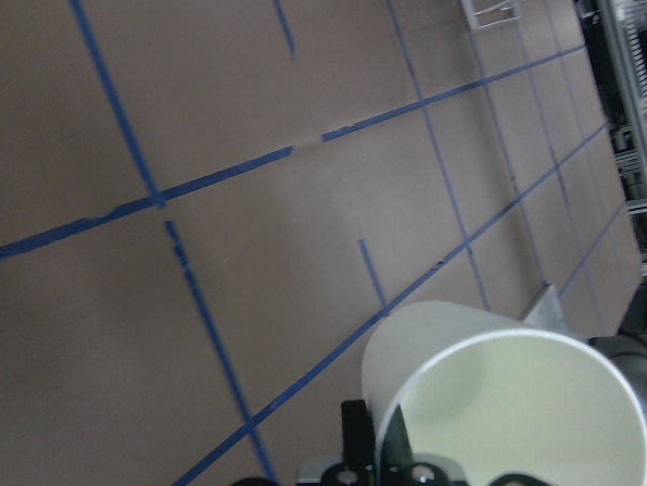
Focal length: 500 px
Is distance camera to point [146, 362] smaller than 21 cm?
No
How far is point [94, 369] to point [210, 391]?
roughly 10.9 cm
Using depth, how far is point [590, 477] from point [230, 5]?
55.5 cm
Tell me how far into the scene point [193, 253] sits, measured from the camera.
It's 48.1 cm away.
